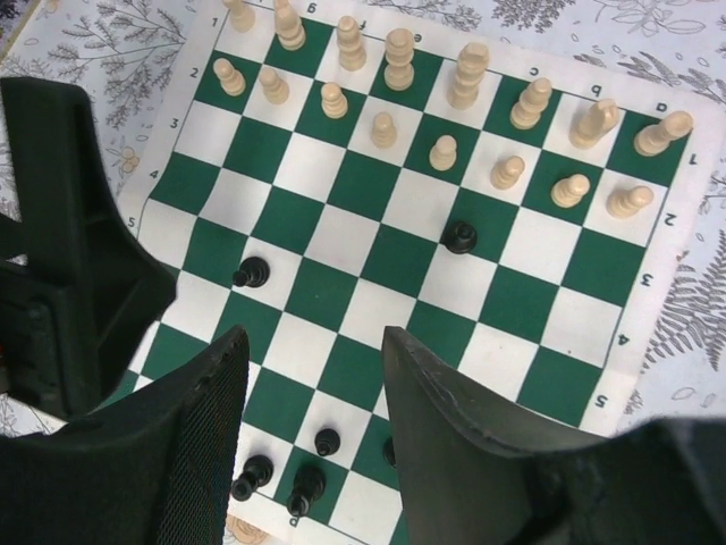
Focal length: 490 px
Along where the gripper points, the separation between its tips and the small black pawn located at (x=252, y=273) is 5 inches.
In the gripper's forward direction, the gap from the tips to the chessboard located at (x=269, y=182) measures 7 inches.
